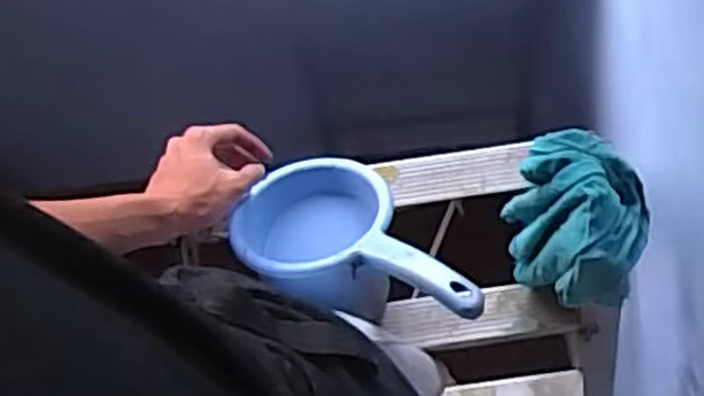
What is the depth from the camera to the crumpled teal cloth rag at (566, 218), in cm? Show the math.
Edge pixels: (575, 129), (575, 308)
Real size across the line of sight ≈ 16.0 cm
Apparent size = 308 − 129 = 179 px
Focal length ≈ 830 px
Depth = focal length × real size ÷ apparent size = 830 × 16.0 ÷ 179 = 74.2 cm
